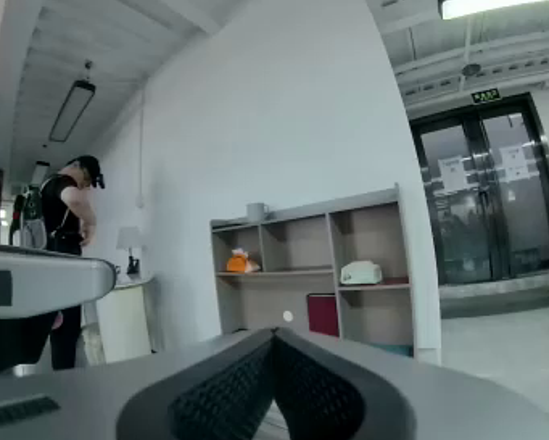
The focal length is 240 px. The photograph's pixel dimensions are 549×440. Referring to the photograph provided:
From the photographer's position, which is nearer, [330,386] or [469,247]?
[330,386]

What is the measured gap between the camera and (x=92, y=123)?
101.74 inches

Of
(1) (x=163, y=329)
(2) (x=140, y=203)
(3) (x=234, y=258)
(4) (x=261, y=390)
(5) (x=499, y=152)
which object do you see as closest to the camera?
(4) (x=261, y=390)

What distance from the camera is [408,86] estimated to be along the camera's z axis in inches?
100.19

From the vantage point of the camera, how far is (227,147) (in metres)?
1.322

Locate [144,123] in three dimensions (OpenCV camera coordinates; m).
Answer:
(-1.179, -0.863, 1.960)

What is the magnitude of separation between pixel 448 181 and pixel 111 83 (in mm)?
4240

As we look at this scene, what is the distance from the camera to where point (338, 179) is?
95.8 centimetres

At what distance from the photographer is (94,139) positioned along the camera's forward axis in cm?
289.7

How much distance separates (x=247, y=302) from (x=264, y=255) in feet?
1.178

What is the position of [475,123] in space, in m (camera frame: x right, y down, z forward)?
(2.767, -1.323, 2.617)

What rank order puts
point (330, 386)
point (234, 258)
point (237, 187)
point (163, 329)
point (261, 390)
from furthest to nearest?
point (163, 329)
point (237, 187)
point (234, 258)
point (261, 390)
point (330, 386)

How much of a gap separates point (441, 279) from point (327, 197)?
292.0 cm

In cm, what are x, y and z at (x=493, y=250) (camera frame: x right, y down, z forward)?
(283.4, 41.6, 249.3)

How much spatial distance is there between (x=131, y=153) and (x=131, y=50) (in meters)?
0.946

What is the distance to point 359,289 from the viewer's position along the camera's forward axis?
0.774 metres

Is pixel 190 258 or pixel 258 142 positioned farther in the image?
pixel 190 258

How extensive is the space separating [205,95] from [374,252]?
1389 millimetres

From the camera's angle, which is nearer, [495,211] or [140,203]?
[140,203]

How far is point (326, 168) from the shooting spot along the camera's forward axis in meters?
0.988

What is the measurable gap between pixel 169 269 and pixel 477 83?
12.364 feet

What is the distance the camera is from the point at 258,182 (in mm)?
1189

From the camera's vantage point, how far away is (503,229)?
242.5 centimetres
